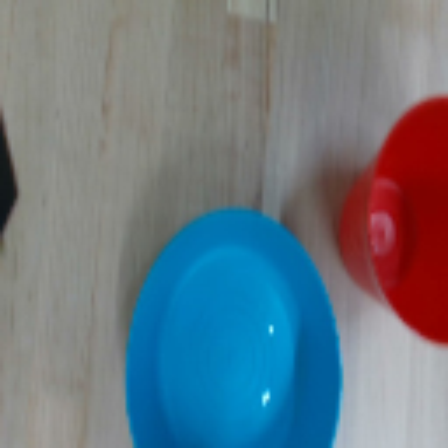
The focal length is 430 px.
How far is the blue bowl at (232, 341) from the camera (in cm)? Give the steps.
True span ≈ 11.9 cm
Edge pixels: (134, 328), (334, 328)
Span in the image = 334 - 134 = 200 px
Depth = focal length × true span / span in the image = 430 × 11.9 / 200 = 25.6 cm
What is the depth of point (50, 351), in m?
0.278
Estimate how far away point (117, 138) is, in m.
0.284
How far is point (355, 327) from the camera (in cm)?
27.4
